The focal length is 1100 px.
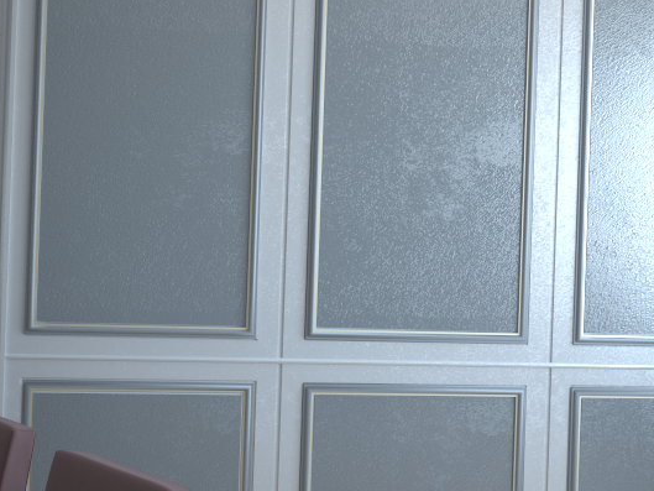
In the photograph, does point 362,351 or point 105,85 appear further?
point 362,351

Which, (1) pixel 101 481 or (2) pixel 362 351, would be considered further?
(2) pixel 362 351

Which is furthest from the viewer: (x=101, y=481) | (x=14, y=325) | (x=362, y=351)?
(x=362, y=351)

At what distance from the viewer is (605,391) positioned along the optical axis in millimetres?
4272

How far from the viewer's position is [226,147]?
3906 millimetres

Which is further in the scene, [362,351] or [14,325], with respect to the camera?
[362,351]

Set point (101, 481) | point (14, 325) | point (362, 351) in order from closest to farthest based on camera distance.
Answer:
1. point (101, 481)
2. point (14, 325)
3. point (362, 351)

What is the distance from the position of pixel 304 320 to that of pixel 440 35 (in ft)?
3.82

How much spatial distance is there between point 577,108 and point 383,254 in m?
0.93

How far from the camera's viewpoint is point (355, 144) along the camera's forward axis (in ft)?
13.2

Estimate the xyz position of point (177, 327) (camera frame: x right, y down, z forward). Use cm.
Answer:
(-53, 29, 387)

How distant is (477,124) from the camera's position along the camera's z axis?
413cm

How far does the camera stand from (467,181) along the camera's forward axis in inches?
163

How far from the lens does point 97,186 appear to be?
3794 mm

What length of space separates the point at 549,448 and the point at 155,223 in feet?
5.58

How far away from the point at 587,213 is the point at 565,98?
17.3 inches

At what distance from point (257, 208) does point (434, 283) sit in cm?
72

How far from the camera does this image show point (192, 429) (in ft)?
12.8

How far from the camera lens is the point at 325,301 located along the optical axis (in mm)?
4011

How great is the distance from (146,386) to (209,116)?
0.98 metres

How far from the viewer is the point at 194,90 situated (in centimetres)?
387

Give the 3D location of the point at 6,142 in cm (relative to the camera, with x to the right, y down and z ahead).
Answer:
(-111, -36, 372)

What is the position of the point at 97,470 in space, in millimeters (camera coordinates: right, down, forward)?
(-491, 482, 2320)
